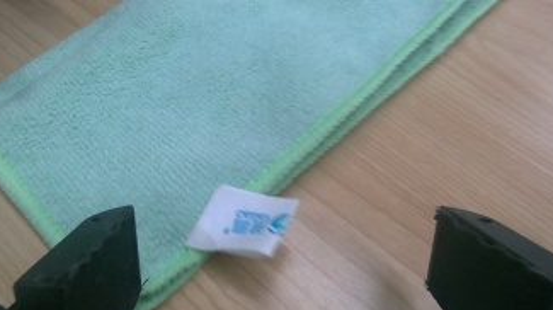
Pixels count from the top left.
Please tell me the depth of the small white tag as seen from the camera. I need it in inches. A rough figure will do. Tell me briefly.
The depth at the small white tag is 4 inches.
